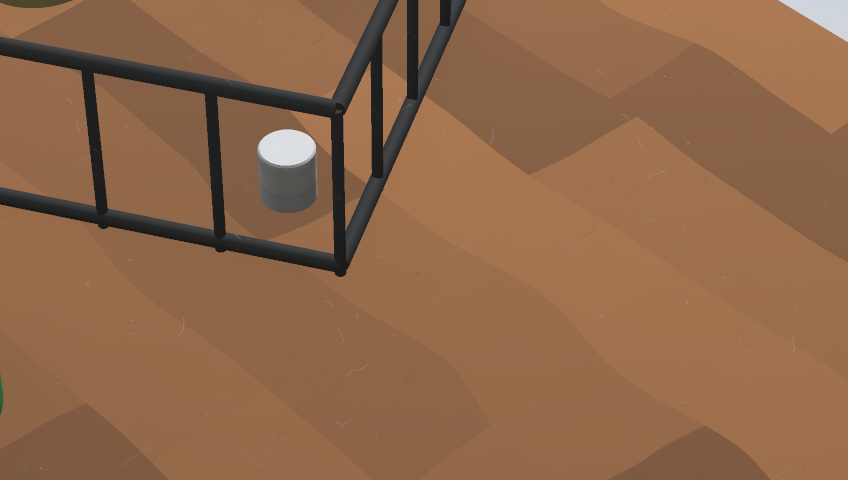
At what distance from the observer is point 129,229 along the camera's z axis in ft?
3.415

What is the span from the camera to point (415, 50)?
1076mm

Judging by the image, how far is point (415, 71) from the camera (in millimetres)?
1084

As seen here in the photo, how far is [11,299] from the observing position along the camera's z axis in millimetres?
1017

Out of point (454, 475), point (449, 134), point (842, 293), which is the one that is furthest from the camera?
point (449, 134)

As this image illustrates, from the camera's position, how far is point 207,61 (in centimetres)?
112.5

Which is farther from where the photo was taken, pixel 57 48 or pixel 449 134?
pixel 449 134

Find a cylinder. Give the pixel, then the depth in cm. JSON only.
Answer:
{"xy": [287, 171], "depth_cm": 103.8}

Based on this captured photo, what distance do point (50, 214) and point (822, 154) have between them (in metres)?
0.319

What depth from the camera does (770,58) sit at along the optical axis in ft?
3.702

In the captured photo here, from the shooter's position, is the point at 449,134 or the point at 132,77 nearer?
the point at 132,77

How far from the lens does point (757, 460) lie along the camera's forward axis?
3.140 feet

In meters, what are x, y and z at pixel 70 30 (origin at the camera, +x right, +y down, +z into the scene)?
(-0.155, -0.092, 1.140)

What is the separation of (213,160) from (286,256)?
0.051 metres

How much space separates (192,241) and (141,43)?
134mm

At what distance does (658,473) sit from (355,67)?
19.0 centimetres

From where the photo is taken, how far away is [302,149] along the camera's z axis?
104.4 cm

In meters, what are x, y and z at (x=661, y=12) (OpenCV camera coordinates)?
(0.105, -0.101, 1.151)
